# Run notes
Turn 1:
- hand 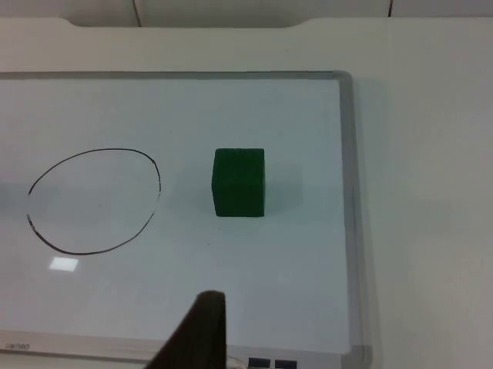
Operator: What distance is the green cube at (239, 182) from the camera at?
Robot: Approx. 42.8 cm.
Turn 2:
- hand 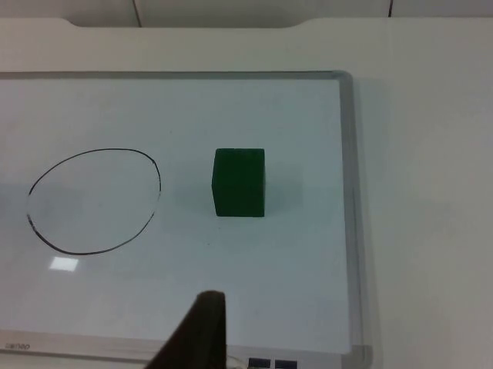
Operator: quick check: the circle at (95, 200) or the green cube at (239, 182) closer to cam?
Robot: The green cube.
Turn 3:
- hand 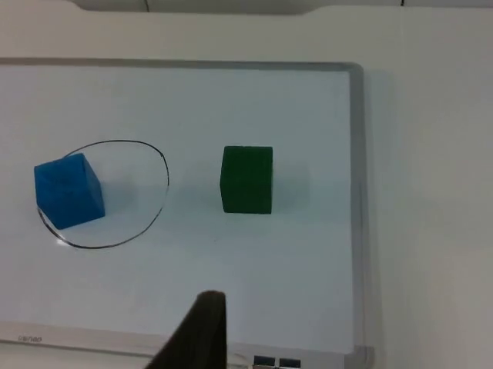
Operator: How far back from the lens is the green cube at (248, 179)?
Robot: Approx. 43.1 cm.
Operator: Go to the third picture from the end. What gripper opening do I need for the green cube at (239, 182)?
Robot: Approx. 4.8 cm.
